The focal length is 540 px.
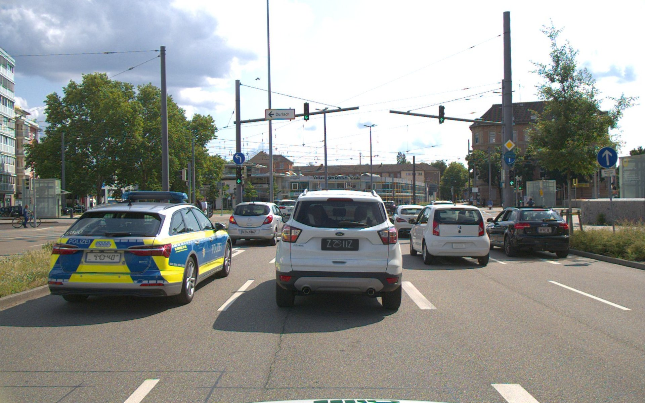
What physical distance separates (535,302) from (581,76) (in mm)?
13598

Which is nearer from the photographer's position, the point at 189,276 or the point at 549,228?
the point at 189,276

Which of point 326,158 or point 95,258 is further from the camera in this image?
point 326,158

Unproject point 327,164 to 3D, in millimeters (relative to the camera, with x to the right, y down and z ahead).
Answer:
(-40, -4578, 76135)

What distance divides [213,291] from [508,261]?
8262mm

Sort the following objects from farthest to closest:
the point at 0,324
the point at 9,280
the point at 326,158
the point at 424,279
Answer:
the point at 326,158
the point at 424,279
the point at 9,280
the point at 0,324

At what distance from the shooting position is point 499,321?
23.4 ft

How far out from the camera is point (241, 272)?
11.5 meters

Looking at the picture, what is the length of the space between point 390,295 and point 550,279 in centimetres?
503

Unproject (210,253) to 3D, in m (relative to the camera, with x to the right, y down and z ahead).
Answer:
(-2.01, 0.90, 9.25)

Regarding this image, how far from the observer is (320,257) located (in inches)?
276

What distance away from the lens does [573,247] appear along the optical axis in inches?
596

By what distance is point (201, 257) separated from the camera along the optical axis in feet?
28.4

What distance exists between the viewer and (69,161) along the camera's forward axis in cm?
7570

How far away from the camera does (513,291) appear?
31.2 feet

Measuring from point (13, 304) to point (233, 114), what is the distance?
19958 millimetres

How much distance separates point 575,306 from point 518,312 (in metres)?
1.18

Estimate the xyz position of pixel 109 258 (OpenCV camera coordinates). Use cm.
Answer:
(-281, 74, 697)

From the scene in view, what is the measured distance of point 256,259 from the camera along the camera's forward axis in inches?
558

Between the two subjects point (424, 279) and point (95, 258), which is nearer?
point (95, 258)

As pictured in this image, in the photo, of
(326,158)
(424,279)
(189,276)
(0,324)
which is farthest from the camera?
(326,158)

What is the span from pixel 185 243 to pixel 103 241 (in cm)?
123

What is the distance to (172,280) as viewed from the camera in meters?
7.27
